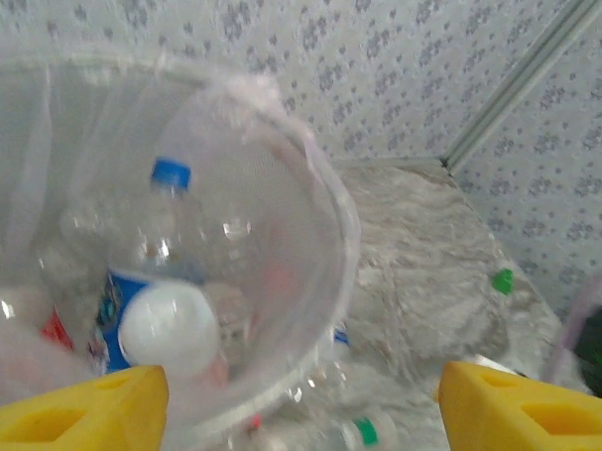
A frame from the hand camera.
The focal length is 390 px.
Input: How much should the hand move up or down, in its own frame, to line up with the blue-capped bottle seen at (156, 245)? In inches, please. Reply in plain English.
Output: Move 2.4 inches down.
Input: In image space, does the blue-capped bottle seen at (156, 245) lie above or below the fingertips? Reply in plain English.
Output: In the frame, the blue-capped bottle seen at (156, 245) is above the fingertips.
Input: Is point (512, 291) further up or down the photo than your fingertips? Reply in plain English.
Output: In the photo, point (512, 291) appears further up.
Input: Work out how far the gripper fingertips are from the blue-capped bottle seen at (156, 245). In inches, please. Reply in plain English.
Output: Close to 9.3 inches.
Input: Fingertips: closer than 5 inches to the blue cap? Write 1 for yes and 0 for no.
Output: 0
